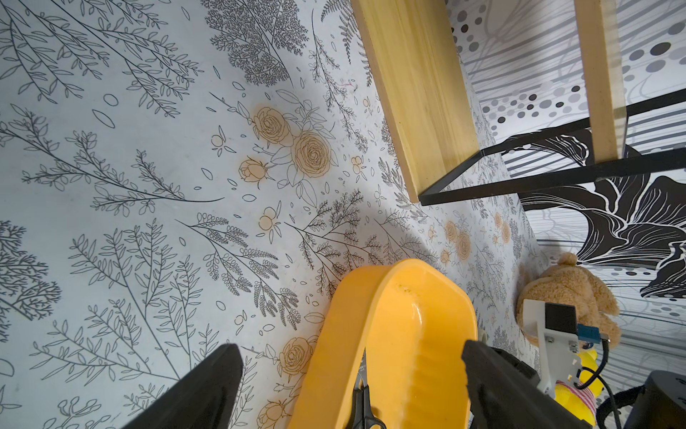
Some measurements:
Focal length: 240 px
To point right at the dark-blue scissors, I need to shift one centimetre to the right and sixteen centimetres down.
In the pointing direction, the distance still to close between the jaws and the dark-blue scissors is six centimetres.
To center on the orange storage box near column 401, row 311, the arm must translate right.
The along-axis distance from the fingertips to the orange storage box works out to thirteen centimetres.
